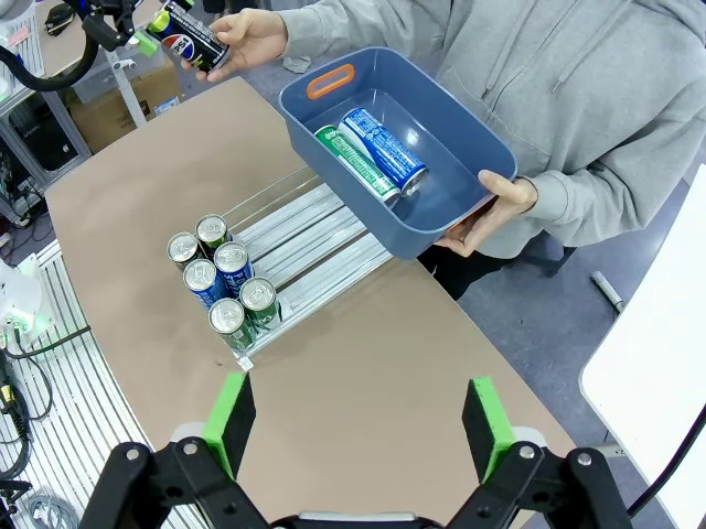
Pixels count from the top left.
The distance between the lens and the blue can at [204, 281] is 56 centimetres.
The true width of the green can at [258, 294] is 5 centimetres.
